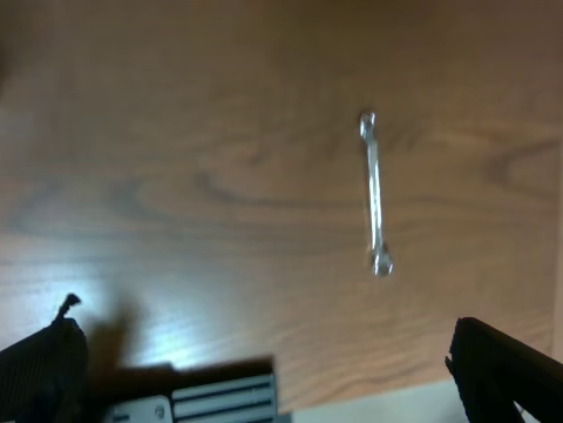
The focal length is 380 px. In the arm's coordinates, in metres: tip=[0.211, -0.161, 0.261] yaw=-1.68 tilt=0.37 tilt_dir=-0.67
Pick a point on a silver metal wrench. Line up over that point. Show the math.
Silver metal wrench: at (379, 248)
Where the gripper would land: (208, 212)
Error right in the image ≈ 0.174 m
Error up in the image ≈ -0.040 m
Image right, in the arm's axes = (cos(yaw), sin(yaw)) = (cos(-1.68), sin(-1.68)) = (-0.109, -0.994)
Image up, in the arm's axes = (-sin(yaw), cos(yaw)) = (0.994, -0.109)
Move = error right × image right + error up × image up = 0.174 × (-0.109, -0.994) + (-0.040) × (0.994, -0.109) = (-0.059, -0.169) m
Target = tip + move = (0.211, -0.161) + (-0.059, -0.169) = (0.152, -0.330) m
Distance to move = √((-0.059)² + (-0.169)²) = 0.179 m
Lined up already (within 0.02 m)? 0.179 ≥ 0.02, so no
